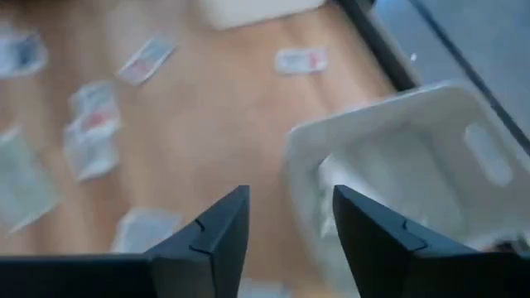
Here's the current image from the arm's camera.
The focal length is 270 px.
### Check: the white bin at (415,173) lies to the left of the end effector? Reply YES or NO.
NO.

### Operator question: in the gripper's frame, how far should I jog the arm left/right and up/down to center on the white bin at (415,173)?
Right 0.146 metres / down 0.071 metres.

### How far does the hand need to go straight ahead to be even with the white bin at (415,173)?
0.165 metres.

